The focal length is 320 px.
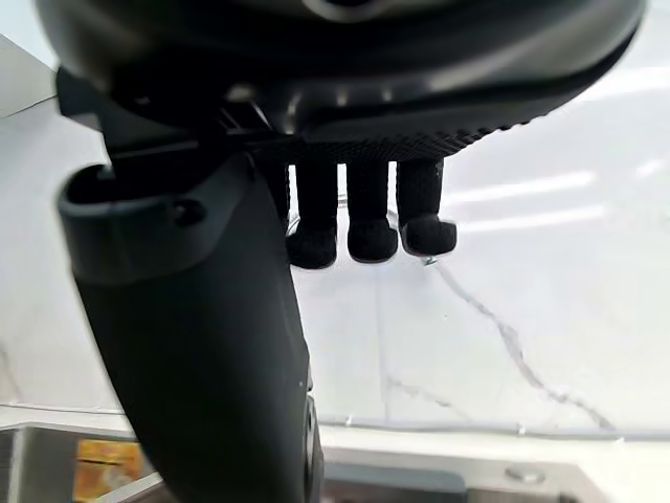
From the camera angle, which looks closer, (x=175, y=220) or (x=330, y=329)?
(x=175, y=220)

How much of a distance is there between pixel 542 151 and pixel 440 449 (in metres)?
0.416

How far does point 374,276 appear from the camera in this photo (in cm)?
46.8

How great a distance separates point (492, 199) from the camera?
44.5cm

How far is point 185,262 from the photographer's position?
0.047 m

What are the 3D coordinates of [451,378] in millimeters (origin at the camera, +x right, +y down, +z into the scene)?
(140, 155, 406)

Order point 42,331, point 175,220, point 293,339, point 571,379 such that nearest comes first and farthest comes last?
point 175,220 < point 293,339 < point 571,379 < point 42,331

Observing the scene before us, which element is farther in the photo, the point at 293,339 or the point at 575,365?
the point at 575,365

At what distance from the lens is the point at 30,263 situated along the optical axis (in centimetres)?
70.4

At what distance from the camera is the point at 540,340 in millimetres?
388

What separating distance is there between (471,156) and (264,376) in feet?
1.600

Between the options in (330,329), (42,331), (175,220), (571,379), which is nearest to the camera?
(175,220)

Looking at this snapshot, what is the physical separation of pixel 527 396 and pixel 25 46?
1.314 metres

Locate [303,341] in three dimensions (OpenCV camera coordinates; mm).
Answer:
(-10, 21, 78)

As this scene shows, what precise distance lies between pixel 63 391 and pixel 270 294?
77.3cm

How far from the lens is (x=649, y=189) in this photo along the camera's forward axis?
1.288ft

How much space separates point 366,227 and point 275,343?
0.267 feet

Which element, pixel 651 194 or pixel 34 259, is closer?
pixel 651 194

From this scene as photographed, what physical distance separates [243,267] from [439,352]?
41.1 centimetres

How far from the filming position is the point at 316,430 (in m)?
0.101

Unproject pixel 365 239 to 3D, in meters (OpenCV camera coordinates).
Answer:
(0.010, -0.008, 0.134)

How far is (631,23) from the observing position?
47 mm

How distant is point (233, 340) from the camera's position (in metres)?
0.054
